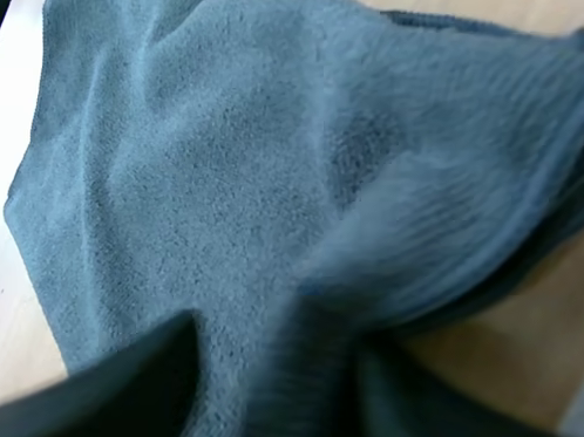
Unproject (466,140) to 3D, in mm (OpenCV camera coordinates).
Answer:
(38, -17, 97)

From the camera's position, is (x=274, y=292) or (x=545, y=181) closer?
(x=545, y=181)

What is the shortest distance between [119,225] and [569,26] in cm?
18.1

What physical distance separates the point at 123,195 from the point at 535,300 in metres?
0.17

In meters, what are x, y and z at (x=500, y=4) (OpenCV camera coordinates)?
(0.060, -0.062, 0.124)

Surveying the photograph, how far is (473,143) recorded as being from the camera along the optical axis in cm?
9.6

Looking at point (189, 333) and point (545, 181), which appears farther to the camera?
point (189, 333)

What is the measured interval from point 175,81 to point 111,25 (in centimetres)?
8.5

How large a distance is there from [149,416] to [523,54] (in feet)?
0.33

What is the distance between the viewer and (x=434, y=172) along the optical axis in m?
0.10

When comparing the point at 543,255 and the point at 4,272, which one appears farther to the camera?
the point at 4,272

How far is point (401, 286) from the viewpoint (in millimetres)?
101

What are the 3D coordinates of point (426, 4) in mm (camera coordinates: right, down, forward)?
(43, -70, 141)

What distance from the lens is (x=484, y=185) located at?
0.303ft

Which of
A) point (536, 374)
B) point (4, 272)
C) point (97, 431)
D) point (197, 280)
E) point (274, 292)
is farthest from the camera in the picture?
point (4, 272)

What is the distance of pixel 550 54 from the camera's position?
3.38 inches

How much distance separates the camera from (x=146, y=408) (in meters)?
0.08

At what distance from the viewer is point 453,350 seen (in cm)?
10.8

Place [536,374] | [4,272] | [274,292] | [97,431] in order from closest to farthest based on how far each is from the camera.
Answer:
[97,431], [536,374], [274,292], [4,272]

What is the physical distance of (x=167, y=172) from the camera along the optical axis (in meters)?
0.19

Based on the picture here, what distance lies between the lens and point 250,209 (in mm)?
154

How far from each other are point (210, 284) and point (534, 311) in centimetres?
10.1

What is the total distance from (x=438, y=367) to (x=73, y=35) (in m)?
0.28
